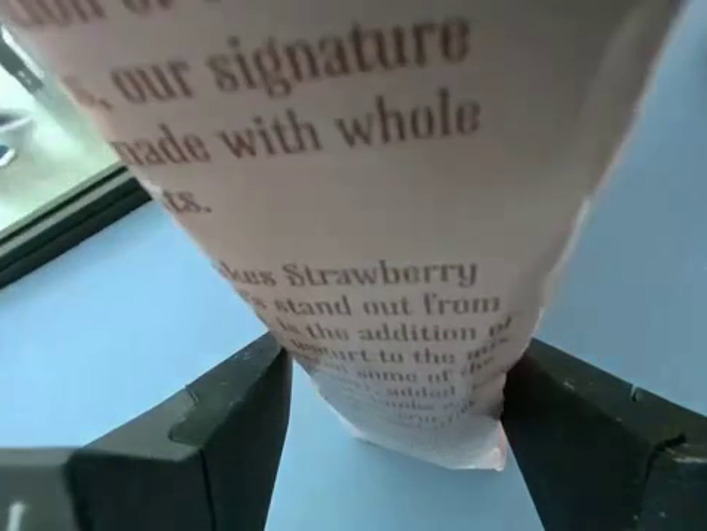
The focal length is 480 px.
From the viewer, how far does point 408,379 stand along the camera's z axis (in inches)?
3.27

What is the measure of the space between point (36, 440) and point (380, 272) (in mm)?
207

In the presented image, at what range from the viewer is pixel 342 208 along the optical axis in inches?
2.04

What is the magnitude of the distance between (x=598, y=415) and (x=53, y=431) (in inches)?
8.34

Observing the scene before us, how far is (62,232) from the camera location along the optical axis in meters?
0.249

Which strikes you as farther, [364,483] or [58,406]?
[58,406]

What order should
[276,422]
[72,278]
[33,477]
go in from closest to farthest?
[33,477], [276,422], [72,278]

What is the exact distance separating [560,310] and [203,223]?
0.494 ft

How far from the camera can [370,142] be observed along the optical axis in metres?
0.045

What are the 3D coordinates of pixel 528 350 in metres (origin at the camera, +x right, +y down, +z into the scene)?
(0.033, 0.016, 0.090)

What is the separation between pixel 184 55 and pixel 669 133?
22.3 centimetres

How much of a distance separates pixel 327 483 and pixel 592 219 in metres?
0.142

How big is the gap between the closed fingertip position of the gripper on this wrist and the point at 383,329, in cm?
4.1

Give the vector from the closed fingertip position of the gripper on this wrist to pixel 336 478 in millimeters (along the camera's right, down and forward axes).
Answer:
(-13, 51, 50)

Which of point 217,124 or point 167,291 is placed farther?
point 167,291

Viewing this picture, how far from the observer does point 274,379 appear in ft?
0.290

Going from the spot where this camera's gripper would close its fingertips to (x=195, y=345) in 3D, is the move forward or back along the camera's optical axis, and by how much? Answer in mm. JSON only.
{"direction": "forward", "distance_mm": 91}

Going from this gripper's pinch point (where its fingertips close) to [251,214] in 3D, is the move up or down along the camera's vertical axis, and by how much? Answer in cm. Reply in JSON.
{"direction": "up", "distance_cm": 2.6}

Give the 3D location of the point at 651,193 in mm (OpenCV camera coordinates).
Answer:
(118, -28, 190)

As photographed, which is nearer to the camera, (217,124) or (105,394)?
(217,124)

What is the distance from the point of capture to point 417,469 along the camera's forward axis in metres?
0.156

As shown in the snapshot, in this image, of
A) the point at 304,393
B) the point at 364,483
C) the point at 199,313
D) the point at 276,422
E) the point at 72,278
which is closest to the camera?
the point at 276,422

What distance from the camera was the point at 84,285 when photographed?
0.235m

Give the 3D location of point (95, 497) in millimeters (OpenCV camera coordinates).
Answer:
(-21, 19, 37)

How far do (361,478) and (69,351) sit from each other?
14.9 centimetres

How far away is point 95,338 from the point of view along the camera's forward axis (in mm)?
216

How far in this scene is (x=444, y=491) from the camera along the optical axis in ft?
0.493
